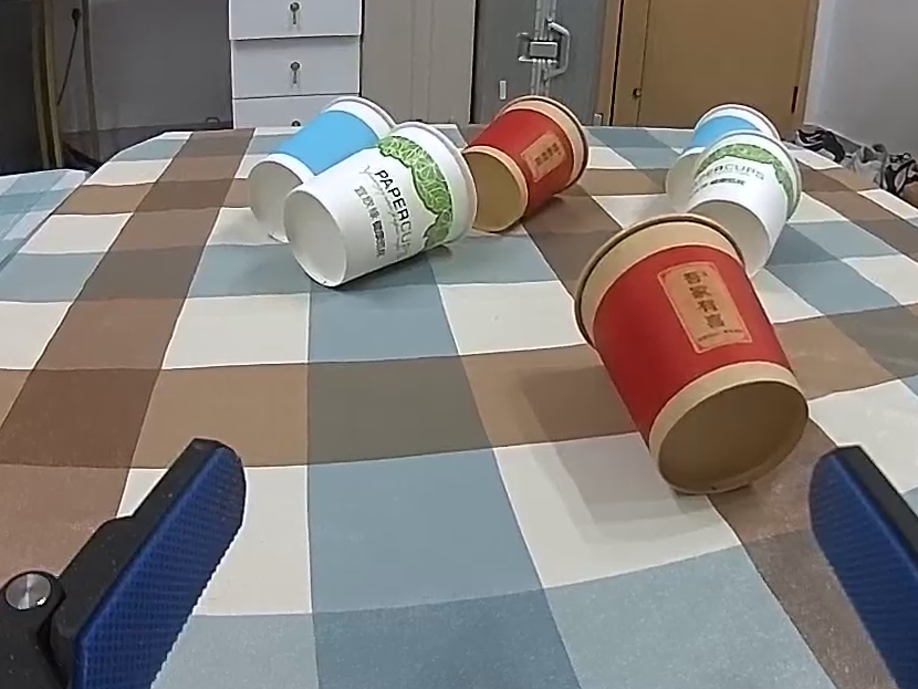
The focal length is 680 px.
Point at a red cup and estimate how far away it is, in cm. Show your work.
Location: (681, 331)
Opposite edges: (618, 392), (767, 317)
Apparent span = √((767 - 618)² + (392 - 317)²) = 167 px
Actual span ≈ 5.7 cm
Distance = focal length × actual span / apparent span = 680 × 5.7 / 167 = 23.2 cm
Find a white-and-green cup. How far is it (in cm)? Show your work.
Location: (392, 201)
Opposite edges: (292, 250), (465, 164)
Apparent span = √((465 - 292)² + (250 - 164)²) = 193 px
Actual span ≈ 10.3 cm
Distance = focal length × actual span / apparent span = 680 × 10.3 / 193 = 36.3 cm
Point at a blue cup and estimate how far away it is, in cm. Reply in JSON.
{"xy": [350, 126], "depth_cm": 40.0}
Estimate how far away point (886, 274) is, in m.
0.405
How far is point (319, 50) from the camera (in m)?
1.662
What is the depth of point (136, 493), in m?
0.192
